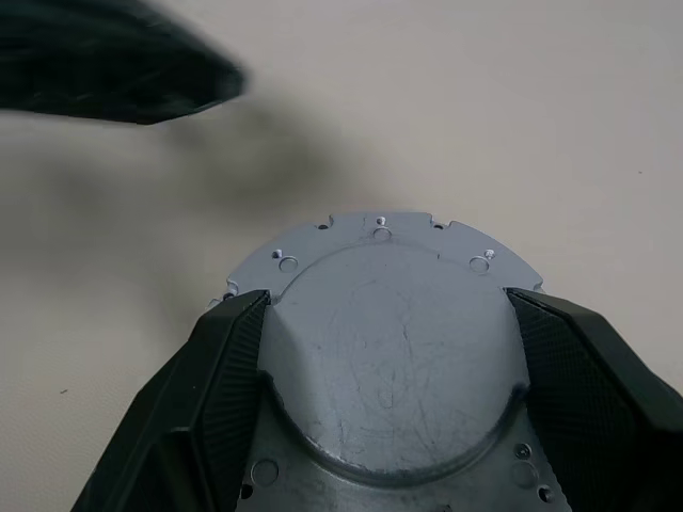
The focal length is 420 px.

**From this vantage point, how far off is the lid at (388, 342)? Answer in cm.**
9.0 cm

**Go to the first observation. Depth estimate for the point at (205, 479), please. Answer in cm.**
6.1 cm

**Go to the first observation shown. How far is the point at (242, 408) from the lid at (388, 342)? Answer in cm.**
3.2 cm

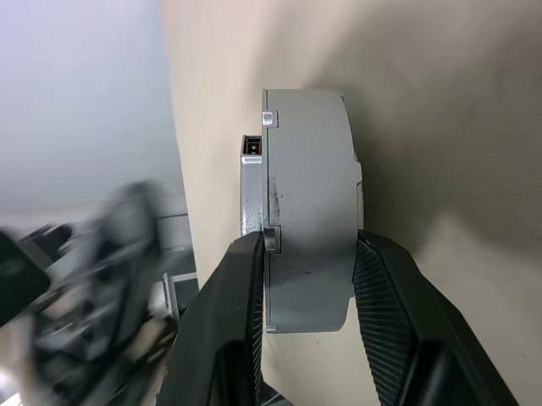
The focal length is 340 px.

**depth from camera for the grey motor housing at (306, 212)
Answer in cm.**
8.8 cm

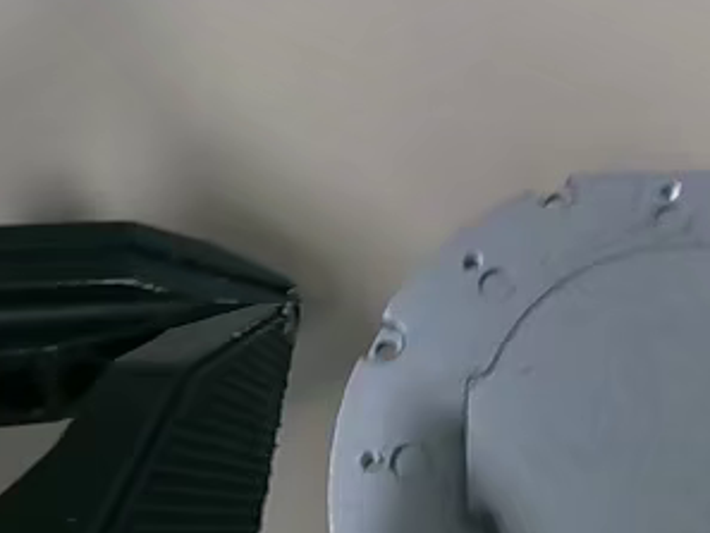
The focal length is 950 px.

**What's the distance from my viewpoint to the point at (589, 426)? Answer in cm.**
11.2 cm

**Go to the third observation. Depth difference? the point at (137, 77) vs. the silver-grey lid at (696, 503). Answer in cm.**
13.1 cm

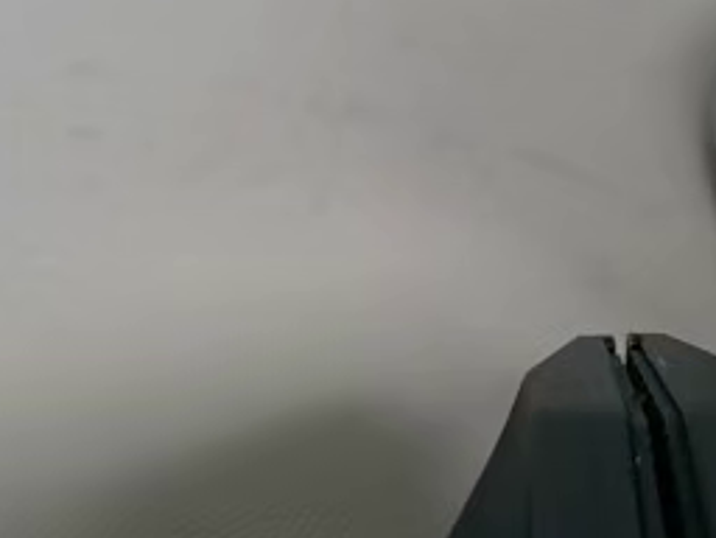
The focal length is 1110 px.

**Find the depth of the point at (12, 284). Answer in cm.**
12.1 cm

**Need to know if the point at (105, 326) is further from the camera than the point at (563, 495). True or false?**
true

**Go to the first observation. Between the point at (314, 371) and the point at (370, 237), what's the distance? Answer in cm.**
3.8 cm

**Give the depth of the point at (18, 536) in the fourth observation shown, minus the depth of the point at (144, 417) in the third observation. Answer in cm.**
3.0 cm

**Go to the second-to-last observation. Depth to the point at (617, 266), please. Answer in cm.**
12.3 cm

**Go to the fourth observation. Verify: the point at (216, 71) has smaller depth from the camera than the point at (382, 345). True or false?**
false

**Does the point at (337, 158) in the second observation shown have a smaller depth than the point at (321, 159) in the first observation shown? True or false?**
true

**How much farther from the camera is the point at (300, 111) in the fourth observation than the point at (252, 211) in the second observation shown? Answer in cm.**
4.0 cm

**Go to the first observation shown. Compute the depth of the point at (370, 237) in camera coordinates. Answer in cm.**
10.9 cm

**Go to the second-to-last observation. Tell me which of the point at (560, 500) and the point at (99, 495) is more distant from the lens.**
the point at (560, 500)

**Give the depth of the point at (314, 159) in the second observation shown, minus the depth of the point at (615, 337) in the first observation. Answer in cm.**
2.1 cm

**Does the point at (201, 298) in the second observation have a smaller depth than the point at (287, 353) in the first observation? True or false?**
true

